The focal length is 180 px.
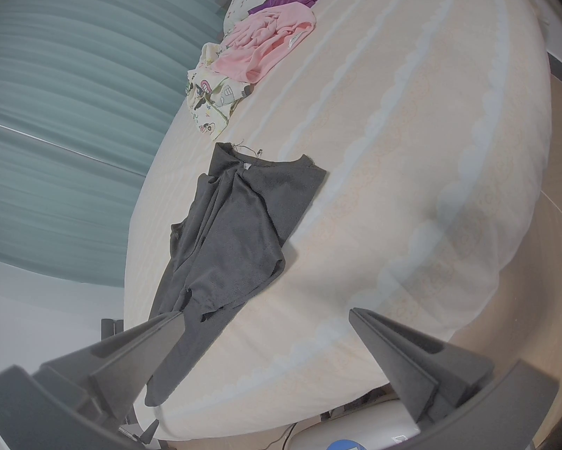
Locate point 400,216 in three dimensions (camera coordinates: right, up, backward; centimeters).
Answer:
(7.5, 0.5, -10.4)

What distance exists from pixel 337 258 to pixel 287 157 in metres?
0.11

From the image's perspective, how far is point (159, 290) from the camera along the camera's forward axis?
0.31m

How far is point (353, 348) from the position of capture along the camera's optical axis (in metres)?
0.10

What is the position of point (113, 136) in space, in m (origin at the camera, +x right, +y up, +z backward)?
(-1.339, 0.723, -1.012)

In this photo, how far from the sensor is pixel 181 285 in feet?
0.78

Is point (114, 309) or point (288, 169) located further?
point (114, 309)

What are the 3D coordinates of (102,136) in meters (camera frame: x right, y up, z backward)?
(-1.412, 0.717, -0.952)

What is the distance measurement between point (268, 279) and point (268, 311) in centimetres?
2.9

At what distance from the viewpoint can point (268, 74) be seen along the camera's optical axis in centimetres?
26.3

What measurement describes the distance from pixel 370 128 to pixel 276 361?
0.664ft

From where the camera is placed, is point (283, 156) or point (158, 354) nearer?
point (158, 354)

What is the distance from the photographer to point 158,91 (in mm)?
1035

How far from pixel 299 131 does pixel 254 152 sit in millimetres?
71

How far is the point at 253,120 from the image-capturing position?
0.25 m

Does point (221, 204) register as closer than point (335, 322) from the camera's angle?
No

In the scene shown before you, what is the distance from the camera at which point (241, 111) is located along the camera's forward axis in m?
0.28

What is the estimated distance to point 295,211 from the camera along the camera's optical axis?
0.15m

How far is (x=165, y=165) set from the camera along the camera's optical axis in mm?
613

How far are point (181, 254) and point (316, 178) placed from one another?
0.698ft

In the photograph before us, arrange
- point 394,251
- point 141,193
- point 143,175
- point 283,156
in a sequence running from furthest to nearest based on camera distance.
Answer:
1. point 143,175
2. point 141,193
3. point 283,156
4. point 394,251

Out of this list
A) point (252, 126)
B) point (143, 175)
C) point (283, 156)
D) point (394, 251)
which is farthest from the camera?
point (143, 175)

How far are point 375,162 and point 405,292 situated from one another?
0.09m
